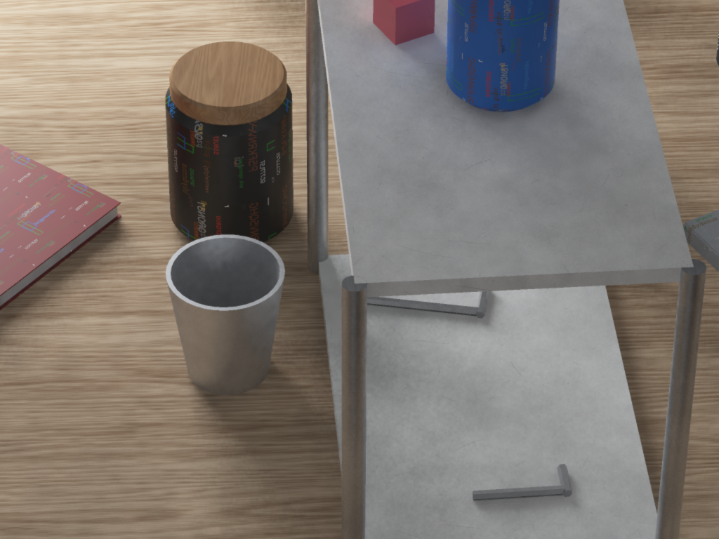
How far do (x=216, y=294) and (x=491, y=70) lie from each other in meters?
0.285

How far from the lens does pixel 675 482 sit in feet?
5.619

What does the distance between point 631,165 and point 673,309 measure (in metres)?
0.273

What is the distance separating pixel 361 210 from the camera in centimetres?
165.6

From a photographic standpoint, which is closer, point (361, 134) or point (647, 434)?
point (361, 134)

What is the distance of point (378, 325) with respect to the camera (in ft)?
6.279

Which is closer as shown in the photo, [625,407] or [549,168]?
[549,168]

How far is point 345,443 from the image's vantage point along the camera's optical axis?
1674 mm

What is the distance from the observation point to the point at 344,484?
169.6cm

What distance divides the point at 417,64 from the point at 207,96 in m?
0.206

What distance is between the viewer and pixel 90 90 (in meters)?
2.126

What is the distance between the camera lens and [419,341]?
1.902 meters

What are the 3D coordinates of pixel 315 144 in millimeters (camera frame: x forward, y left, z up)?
(1901, 28, 80)

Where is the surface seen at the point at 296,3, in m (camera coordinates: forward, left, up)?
(2.212, 0.047, 0.198)

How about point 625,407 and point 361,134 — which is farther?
point 625,407

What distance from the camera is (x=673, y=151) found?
6.807ft

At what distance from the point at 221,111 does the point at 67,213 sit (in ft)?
0.496
